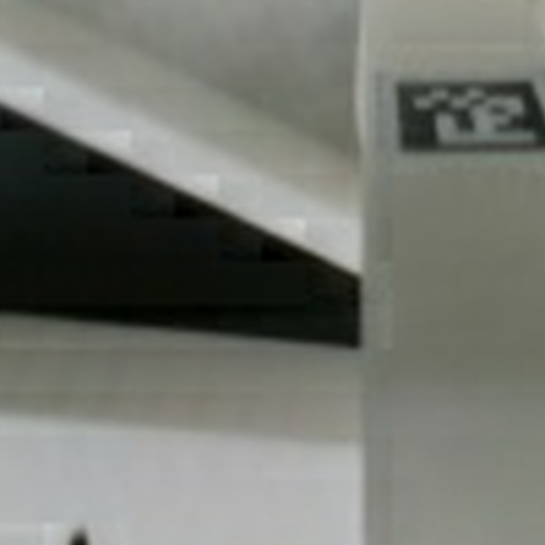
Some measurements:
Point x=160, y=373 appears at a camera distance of 21.1 centimetres.
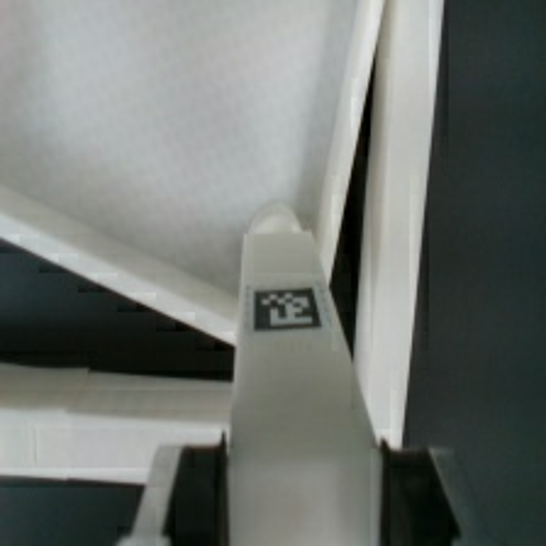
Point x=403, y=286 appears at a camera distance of 19.7 centimetres.
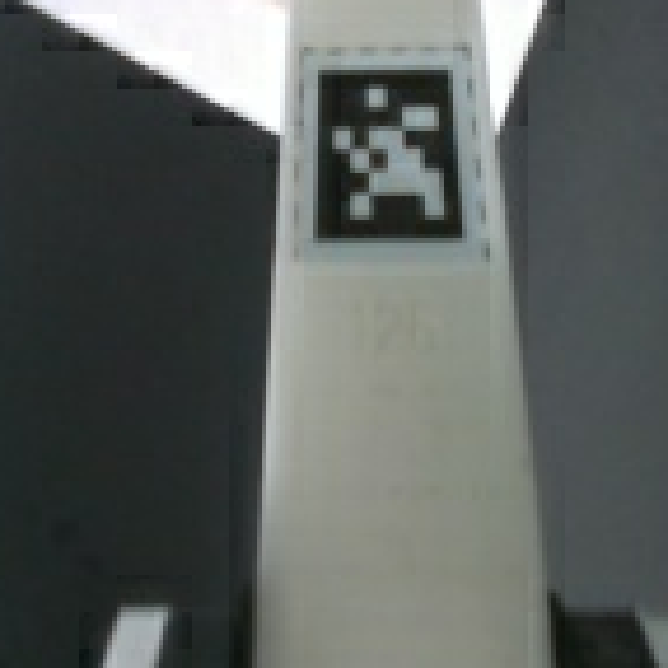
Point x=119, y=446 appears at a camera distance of 27.7 centimetres.
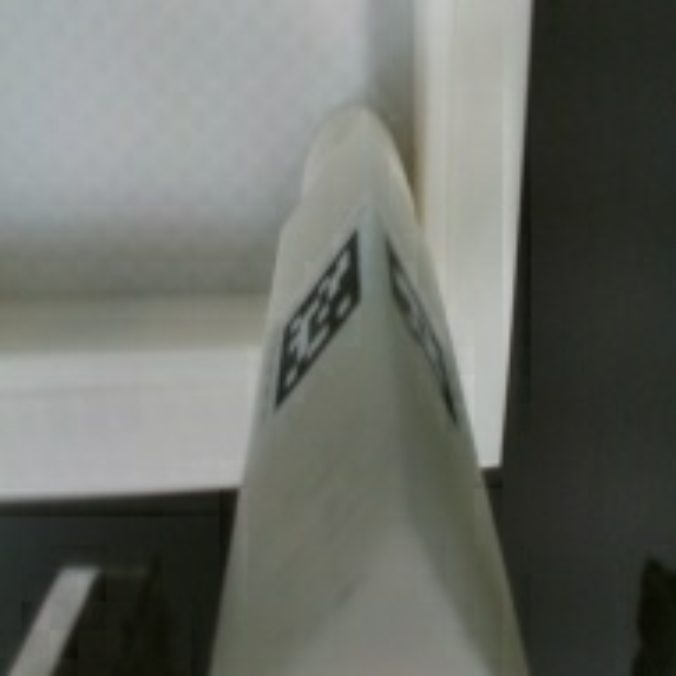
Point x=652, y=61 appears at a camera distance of 17.6 centimetres.
